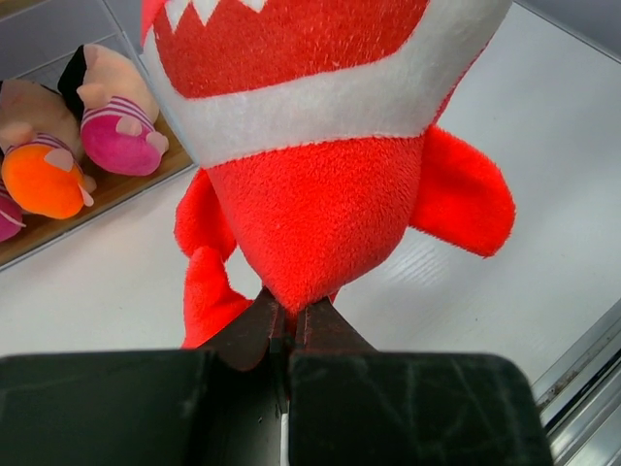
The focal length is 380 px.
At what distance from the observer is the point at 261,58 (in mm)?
97

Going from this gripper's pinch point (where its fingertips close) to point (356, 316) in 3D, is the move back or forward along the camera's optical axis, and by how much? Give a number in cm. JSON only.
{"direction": "forward", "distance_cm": 26.2}

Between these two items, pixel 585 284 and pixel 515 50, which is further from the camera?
pixel 515 50

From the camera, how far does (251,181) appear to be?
0.110 m

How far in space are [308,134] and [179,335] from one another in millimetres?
372

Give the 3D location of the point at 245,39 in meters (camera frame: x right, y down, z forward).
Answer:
(-0.017, -0.051, 0.096)

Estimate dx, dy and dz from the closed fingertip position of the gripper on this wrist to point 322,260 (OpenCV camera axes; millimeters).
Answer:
(9, -10, -41)

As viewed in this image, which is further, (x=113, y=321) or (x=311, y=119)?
(x=113, y=321)

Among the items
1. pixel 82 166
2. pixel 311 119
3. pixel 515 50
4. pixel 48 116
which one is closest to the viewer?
pixel 311 119

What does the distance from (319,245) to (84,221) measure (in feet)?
1.570

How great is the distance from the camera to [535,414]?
32mm

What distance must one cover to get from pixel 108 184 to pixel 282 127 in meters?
0.465

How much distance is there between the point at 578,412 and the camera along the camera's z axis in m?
0.359

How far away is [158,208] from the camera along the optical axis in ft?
1.596

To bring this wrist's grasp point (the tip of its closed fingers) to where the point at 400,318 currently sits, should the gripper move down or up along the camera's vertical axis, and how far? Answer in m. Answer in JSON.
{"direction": "down", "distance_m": 0.070}

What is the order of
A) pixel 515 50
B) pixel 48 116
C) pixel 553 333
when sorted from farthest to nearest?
pixel 515 50
pixel 48 116
pixel 553 333

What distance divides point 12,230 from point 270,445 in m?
0.494

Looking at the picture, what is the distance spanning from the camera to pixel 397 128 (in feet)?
0.353

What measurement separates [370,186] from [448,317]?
33.7 cm

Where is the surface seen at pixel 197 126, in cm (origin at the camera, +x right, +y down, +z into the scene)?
(-3.3, -3.2, 10.9)

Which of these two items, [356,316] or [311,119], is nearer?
[311,119]

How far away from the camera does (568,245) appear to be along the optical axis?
0.426m

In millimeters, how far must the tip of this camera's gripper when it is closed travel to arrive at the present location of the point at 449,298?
308

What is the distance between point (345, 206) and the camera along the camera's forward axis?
0.108m

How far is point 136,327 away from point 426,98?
1.373ft

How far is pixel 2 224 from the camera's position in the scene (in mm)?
417

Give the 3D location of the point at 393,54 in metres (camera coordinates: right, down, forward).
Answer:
(0.020, -0.047, 0.096)
